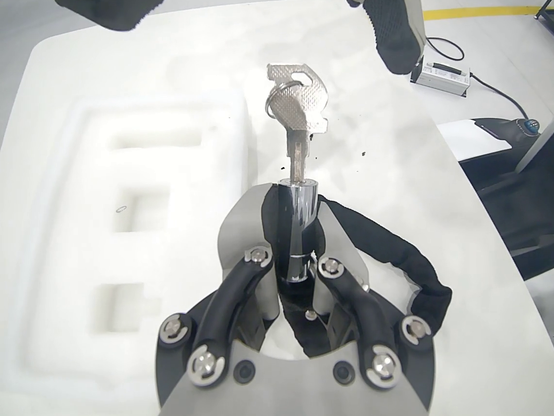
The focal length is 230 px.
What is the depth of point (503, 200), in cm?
58.6
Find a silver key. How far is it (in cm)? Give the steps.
Pixel: (294, 103)
Endpoints: (296, 64), (296, 182)
Size in the image = 182 - 64 = 118 px
Actual size ≈ 4.7 cm
Distance from the camera = focal length * actual size / size in the image = 230 * 4.7 / 118 = 9.2 cm
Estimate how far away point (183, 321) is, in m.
0.072
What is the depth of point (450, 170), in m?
0.302
